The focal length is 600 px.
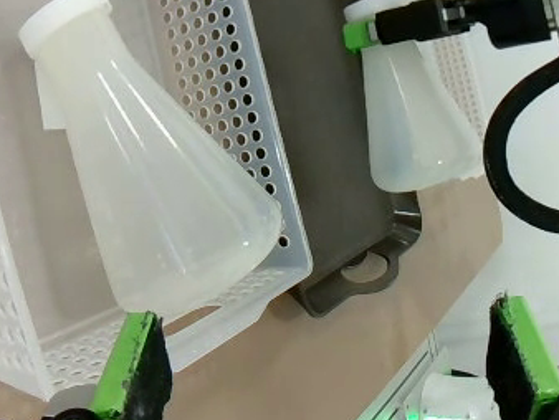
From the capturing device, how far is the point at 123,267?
0.29m

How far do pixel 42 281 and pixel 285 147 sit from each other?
27.0cm

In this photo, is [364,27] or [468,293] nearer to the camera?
[364,27]

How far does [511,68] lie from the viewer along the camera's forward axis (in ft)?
5.41

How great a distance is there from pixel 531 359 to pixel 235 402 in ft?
1.09

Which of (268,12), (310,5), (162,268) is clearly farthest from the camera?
(310,5)

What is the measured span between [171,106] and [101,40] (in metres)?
0.05

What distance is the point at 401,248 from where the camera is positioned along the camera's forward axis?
63.7cm

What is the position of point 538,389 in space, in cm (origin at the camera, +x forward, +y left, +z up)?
(10.9, -5.1, -3.7)

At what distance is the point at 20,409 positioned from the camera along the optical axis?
281mm

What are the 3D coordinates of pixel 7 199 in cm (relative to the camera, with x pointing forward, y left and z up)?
(29.5, 14.4, 0.3)

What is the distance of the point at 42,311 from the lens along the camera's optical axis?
0.30 metres

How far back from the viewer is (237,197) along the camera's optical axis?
306 millimetres

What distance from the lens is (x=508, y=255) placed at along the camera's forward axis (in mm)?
1788

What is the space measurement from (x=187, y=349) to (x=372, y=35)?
0.996ft

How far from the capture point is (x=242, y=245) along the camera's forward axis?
0.985 feet

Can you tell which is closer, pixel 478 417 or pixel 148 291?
pixel 148 291

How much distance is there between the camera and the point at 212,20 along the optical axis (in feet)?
1.26

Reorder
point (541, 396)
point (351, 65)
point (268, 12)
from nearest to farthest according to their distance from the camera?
point (541, 396) → point (268, 12) → point (351, 65)

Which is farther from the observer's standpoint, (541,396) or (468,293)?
(468,293)

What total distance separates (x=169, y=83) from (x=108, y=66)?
0.398 ft

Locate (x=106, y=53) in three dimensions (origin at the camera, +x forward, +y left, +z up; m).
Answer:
(0.289, 0.089, 0.078)

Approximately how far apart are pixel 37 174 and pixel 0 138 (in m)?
0.03
